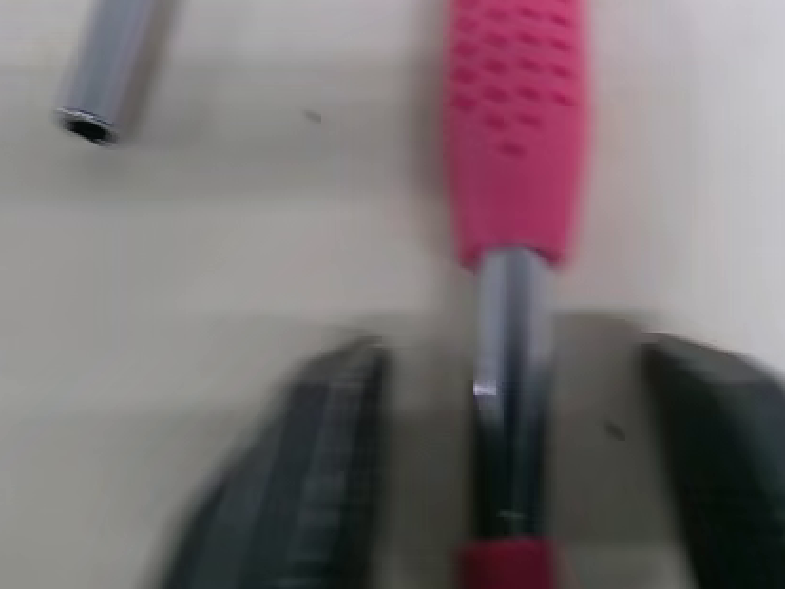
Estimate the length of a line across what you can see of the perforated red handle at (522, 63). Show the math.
Physical size ≈ 1.8 cm
Edges: (449, 63), (582, 63)
Apparent size = 582 − 449 = 133 px
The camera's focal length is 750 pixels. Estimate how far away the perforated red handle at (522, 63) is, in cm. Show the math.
Distance = focal length × physical size / apparent size = 750 × 1.8 / 133 = 10.2 cm
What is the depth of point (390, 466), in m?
0.100
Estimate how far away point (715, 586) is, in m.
0.076
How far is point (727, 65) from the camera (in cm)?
11.7
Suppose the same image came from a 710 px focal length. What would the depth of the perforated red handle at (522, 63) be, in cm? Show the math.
Distance = focal length × physical size / apparent size = 710 × 1.8 / 133 = 9.6 cm
